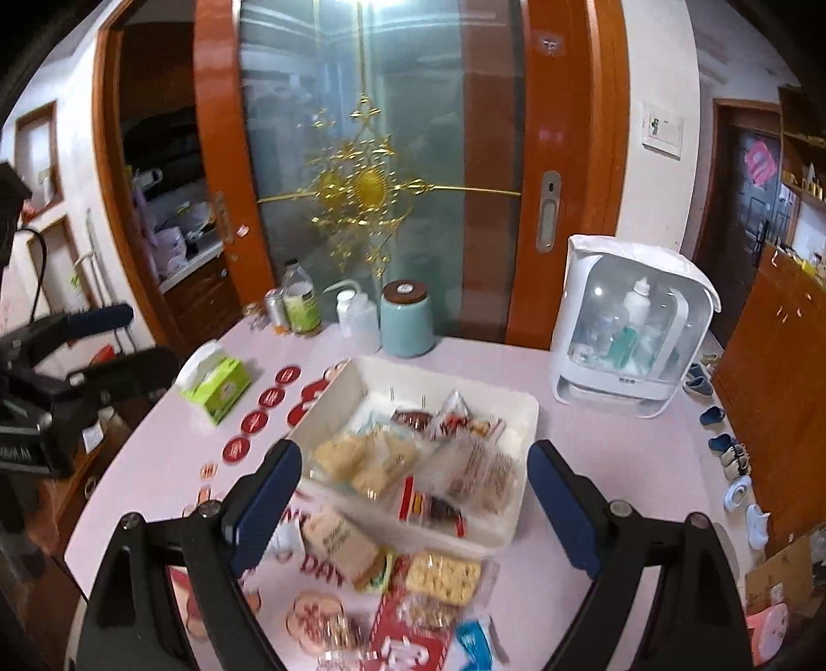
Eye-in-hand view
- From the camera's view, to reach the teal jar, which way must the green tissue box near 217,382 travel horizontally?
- Right.
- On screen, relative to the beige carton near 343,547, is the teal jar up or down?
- Up.
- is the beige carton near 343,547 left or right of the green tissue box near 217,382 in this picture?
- Right.
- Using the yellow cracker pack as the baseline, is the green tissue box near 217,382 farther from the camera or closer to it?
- Farther.
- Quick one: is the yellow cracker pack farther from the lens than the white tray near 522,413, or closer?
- Closer.
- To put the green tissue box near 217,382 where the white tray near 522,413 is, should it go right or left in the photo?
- Right.
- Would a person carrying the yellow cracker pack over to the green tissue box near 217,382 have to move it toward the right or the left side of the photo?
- Left.
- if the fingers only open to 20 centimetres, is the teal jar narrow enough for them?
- Yep.
